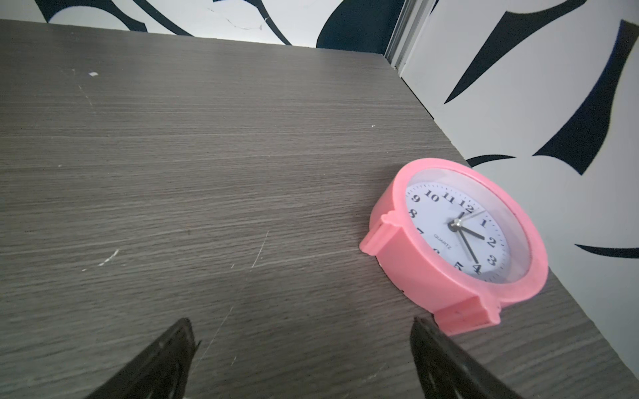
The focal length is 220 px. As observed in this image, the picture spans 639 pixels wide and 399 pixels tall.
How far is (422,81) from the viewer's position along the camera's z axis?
0.393m

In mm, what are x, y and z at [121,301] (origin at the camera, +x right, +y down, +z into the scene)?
(-109, 55, 130)

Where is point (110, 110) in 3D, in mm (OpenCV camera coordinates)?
(-192, -82, 216)

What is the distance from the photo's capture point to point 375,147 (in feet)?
0.819

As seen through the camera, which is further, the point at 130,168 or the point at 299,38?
the point at 299,38

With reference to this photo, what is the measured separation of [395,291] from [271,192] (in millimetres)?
120

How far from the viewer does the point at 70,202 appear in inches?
6.24

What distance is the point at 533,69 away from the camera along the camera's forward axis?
25.4 cm

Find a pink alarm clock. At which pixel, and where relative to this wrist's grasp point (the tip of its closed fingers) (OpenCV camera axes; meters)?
(459, 234), offset (0.104, -0.029, 0.060)

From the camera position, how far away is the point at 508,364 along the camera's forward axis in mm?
143

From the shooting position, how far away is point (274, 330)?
134 millimetres

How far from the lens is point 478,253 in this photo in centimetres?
14.8

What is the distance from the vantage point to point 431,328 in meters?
0.075

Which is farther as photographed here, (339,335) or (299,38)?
(299,38)

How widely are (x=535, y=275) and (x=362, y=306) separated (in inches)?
4.21

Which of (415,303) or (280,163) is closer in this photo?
(415,303)

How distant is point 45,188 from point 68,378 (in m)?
0.128

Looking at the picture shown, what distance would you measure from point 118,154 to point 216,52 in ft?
0.696
